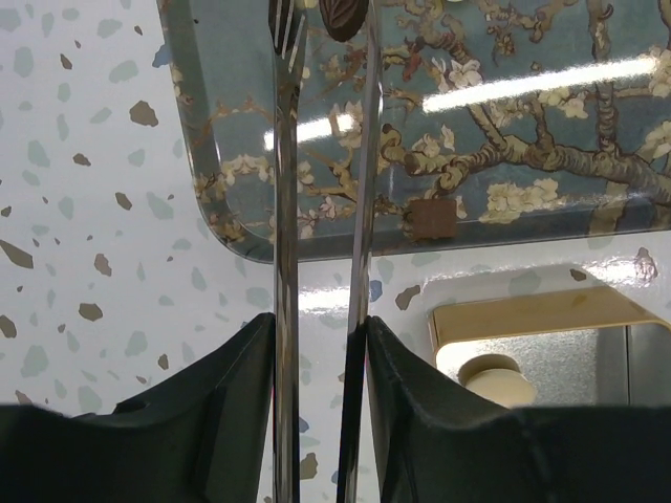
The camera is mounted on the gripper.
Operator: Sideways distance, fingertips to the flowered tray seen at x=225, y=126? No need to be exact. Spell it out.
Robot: Sixty-one millimetres left.
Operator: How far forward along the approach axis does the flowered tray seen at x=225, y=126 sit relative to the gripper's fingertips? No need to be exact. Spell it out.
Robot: One hundred forty millimetres.
